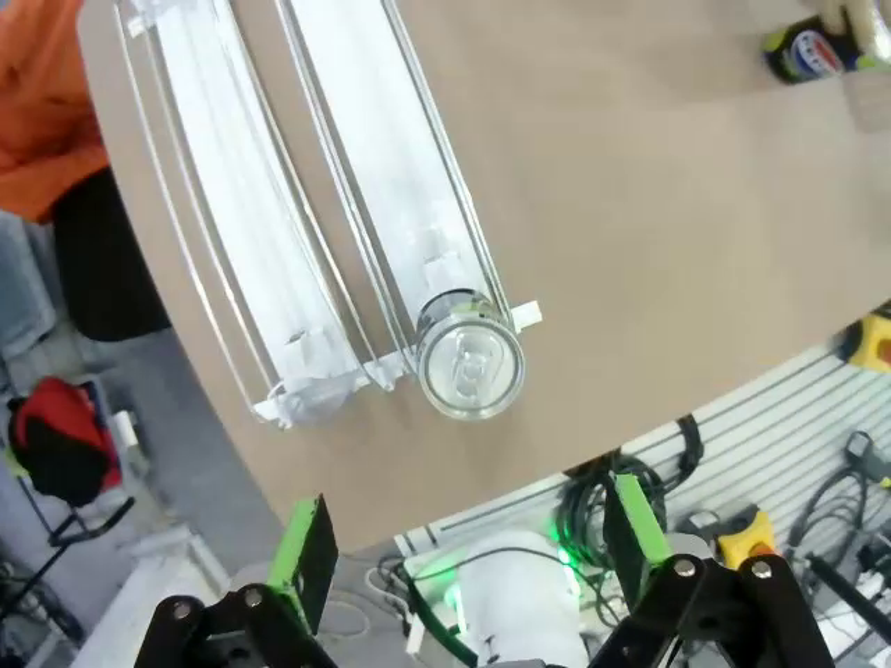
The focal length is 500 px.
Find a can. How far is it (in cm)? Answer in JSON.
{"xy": [471, 362], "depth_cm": 25.4}
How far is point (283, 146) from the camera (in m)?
0.346
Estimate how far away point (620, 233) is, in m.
0.387
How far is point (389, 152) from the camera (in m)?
0.352
